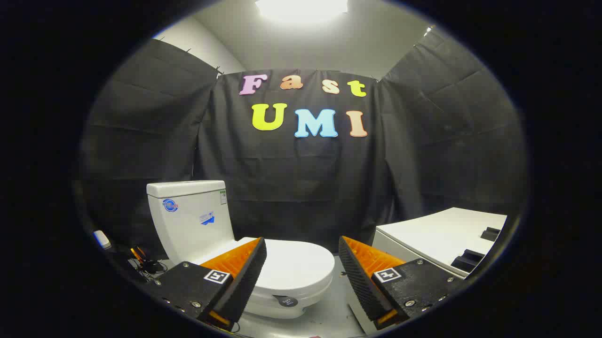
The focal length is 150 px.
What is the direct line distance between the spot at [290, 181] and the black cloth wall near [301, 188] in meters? roughly 0.10 metres
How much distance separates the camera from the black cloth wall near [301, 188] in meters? roughly 1.23 metres
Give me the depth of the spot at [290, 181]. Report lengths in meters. roughly 1.23 metres
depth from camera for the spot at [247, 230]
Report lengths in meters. roughly 1.18 metres
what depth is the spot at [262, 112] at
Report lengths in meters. roughly 1.25 metres
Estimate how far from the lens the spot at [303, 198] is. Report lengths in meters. roughly 1.22 metres
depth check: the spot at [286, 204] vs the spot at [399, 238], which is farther the spot at [286, 204]
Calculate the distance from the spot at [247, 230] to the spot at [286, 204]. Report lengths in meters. roughly 0.44 metres
